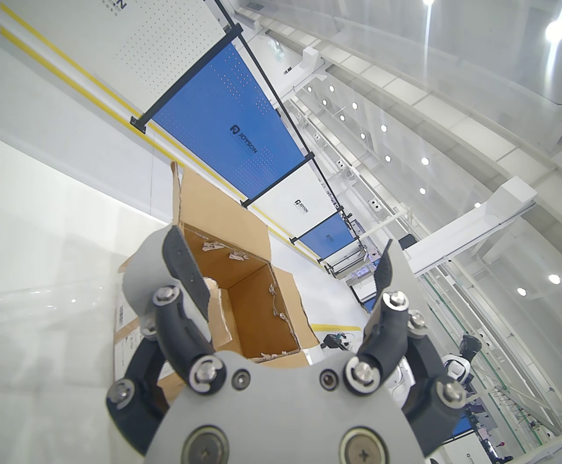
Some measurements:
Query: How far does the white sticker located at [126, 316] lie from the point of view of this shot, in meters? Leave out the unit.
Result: 0.32
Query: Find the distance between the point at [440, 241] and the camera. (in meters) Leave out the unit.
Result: 6.14
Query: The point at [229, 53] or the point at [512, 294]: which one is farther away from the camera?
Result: point at [512, 294]
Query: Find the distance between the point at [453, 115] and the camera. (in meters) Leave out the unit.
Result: 6.61
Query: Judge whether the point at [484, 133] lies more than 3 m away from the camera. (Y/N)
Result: Y.
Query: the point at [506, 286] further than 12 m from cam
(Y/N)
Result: N.
